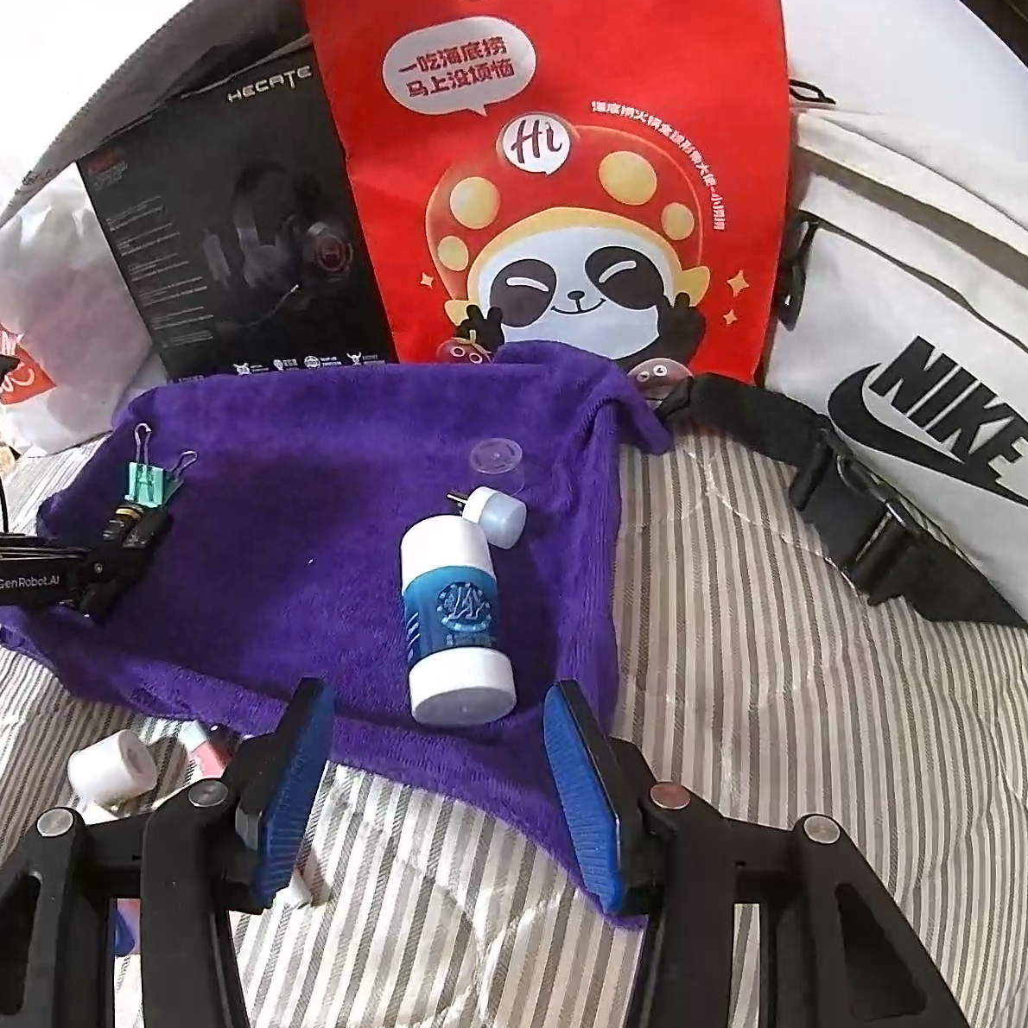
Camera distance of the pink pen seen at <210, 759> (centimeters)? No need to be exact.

18 centimeters

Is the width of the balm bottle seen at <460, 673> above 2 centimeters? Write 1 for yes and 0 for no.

1

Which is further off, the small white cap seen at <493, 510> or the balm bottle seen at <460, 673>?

the small white cap

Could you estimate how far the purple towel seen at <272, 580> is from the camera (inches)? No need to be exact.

10 inches

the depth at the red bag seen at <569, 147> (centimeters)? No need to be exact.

19 centimeters

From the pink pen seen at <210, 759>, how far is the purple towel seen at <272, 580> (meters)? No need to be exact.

0.10 meters

